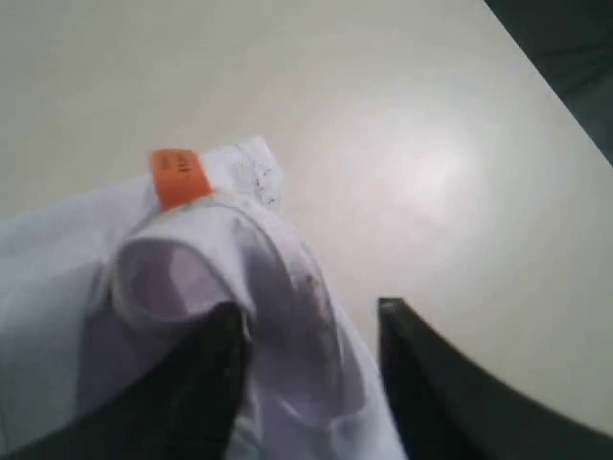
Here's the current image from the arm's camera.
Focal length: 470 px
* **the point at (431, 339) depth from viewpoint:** 3.6 inches
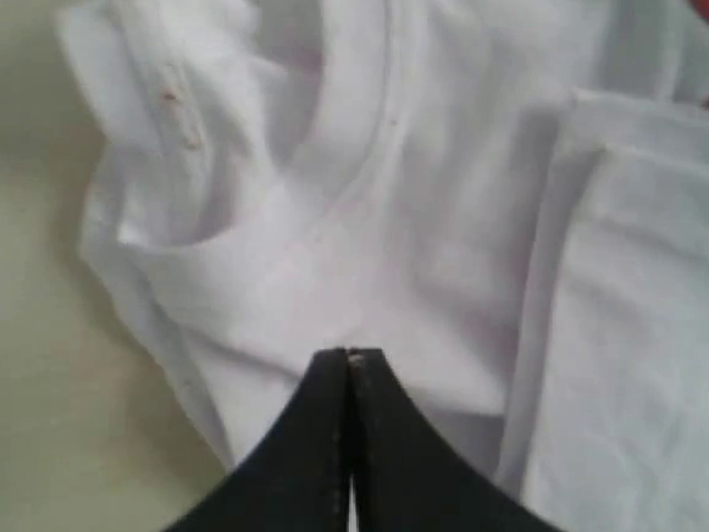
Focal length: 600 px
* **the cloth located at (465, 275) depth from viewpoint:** 7.3 inches
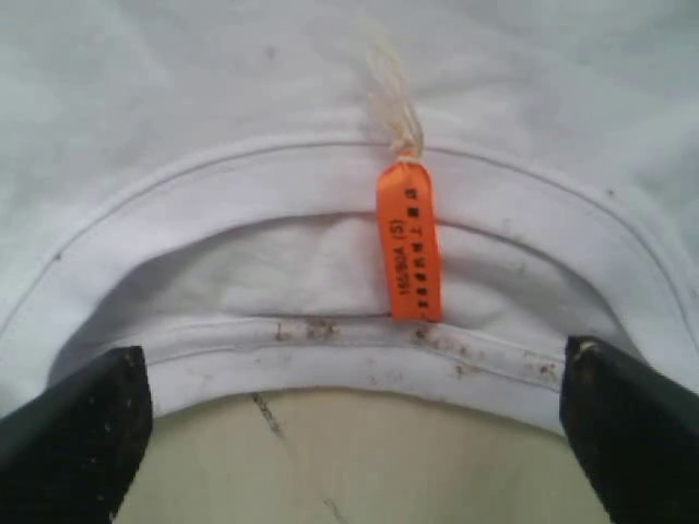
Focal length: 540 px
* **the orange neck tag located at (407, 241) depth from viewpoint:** 5.3 inches
